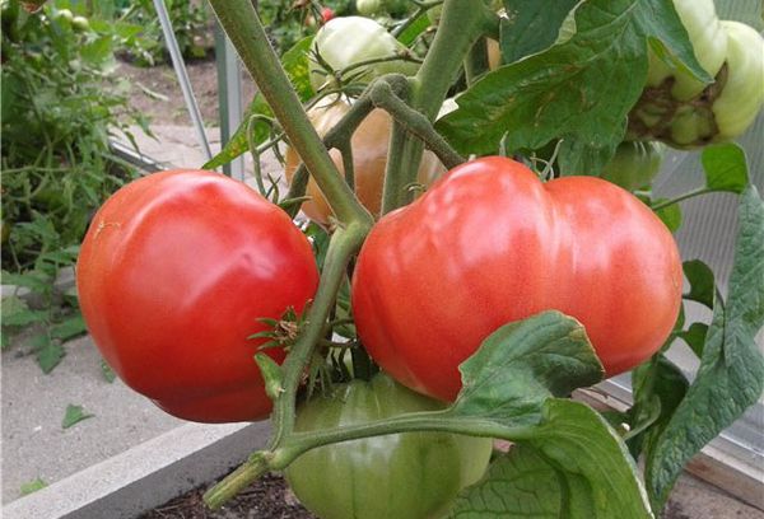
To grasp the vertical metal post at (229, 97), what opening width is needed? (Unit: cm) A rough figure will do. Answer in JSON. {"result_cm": 3}
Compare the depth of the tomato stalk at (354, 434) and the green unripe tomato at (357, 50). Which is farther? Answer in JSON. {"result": "green unripe tomato"}
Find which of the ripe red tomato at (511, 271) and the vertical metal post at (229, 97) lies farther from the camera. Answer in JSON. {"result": "vertical metal post"}
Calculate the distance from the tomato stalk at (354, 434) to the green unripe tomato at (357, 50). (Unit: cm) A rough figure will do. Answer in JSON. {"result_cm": 29}
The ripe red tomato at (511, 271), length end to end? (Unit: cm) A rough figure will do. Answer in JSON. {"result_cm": 12}
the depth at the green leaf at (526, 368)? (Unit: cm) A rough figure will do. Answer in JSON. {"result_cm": 50}
